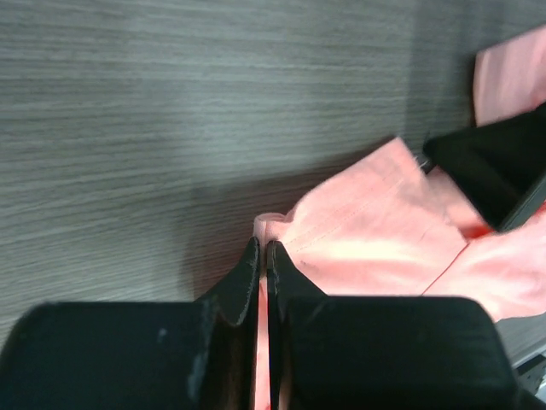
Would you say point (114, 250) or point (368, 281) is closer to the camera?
point (114, 250)

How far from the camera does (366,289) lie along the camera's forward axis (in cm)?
21.9

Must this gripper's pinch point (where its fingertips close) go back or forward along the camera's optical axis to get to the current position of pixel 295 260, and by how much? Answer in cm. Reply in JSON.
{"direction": "forward", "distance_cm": 3.9}

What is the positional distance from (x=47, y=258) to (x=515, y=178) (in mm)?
233

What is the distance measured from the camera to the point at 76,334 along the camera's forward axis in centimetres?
3.2

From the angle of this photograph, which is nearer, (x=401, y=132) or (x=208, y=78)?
(x=208, y=78)

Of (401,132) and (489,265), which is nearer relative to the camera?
(401,132)

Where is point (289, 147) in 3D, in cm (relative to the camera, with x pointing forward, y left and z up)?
(18.3, -0.9, 3.2)

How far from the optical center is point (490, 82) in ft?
0.774

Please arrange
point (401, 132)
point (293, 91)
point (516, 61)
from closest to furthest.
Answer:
point (293, 91)
point (401, 132)
point (516, 61)

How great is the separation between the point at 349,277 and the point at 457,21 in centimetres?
17.9

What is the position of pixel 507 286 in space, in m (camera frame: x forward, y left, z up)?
(0.296, -0.209, -0.071)

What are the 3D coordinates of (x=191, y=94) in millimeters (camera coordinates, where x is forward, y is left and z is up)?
(151, 37, 51)

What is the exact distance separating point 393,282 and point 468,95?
146 mm

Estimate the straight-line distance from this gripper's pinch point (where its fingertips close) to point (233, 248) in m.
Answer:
0.040

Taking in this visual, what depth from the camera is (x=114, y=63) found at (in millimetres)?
134

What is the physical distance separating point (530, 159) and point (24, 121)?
23.1 cm

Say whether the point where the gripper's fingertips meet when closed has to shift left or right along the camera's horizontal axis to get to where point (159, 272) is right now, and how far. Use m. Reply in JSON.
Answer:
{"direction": "left", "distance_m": 0.054}

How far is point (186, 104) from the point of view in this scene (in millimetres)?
151

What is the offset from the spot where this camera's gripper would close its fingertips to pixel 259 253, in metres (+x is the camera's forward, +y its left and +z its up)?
(-0.019, 0.002, 0.000)

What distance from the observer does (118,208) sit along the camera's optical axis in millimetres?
150

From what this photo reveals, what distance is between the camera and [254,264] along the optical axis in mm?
113

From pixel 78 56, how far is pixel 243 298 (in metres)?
0.114

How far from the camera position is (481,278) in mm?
279

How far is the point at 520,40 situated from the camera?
239 millimetres

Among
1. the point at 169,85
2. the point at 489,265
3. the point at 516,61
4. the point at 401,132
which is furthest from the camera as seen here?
the point at 489,265

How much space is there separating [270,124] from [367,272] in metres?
0.114
